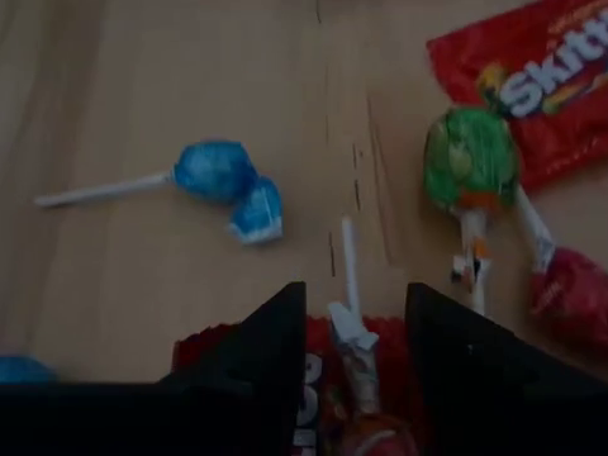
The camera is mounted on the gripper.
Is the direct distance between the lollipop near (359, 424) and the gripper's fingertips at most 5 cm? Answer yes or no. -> Yes.
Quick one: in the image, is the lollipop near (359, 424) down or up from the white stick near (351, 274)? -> Down.
